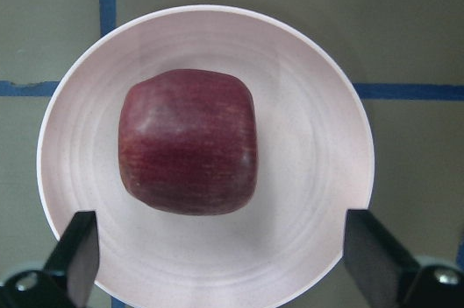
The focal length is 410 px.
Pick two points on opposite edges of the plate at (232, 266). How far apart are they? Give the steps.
Actual size ≈ 19.6 cm
Edge pixels: (100, 38), (311, 285)
Size in pixels = √((311 - 100)² + (285 - 38)²) = 325 px
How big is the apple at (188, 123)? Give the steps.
Actual size ≈ 7.0 cm
Edge pixels: (188, 69), (188, 214)
Size in pixels = 214 - 69 = 145 px
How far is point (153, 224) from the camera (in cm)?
27.4
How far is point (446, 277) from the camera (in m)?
0.098
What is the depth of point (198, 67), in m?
0.248
